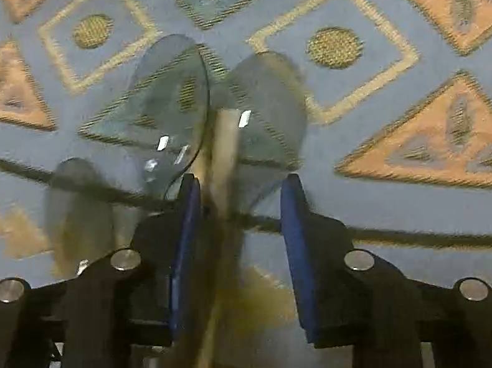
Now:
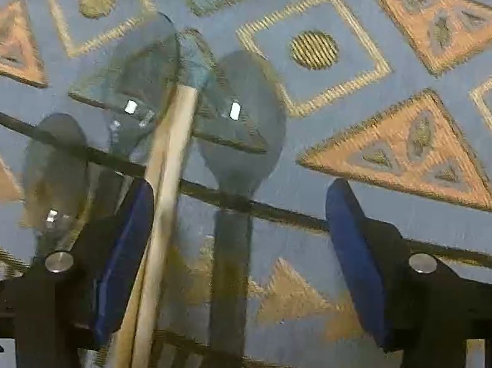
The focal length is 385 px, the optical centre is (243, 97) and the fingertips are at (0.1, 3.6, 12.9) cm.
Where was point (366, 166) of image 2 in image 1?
[406, 164]
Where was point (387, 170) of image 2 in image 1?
[428, 165]
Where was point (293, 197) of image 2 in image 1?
[337, 210]
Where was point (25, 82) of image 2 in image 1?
[32, 126]
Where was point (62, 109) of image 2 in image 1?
[75, 152]
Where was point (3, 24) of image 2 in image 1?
out of view
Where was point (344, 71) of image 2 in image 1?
[369, 66]
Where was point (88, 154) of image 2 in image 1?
[110, 195]
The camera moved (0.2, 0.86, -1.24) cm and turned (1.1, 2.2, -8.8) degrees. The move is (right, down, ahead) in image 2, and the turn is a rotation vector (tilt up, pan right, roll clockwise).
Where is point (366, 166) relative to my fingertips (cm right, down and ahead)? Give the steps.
Same point in image 1: (406, 164)
Lens distortion: too large to triangulate
Depth by eye ≈ 14.1 cm
Right of the camera ≈ 4.7 cm
Down from the camera ≈ 2.7 cm
Offset = (right, down, depth) − fingertips = (4.7, 2.7, 14.1) − (0.1, 3.6, 12.9) = (4.6, -0.9, 1.2) cm
Is that point where the fingertips would close? maybe
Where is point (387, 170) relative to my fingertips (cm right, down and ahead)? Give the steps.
Same point in image 1: (428, 165)
Lens distortion: too large to triangulate
Depth by eye ≈ 14.0 cm
Right of the camera ≈ 5.6 cm
Down from the camera ≈ 2.8 cm
Offset = (right, down, depth) − fingertips = (5.6, 2.8, 14.0) − (0.1, 3.6, 12.9) = (5.5, -0.8, 1.1) cm
Is that point where the fingertips would close? no
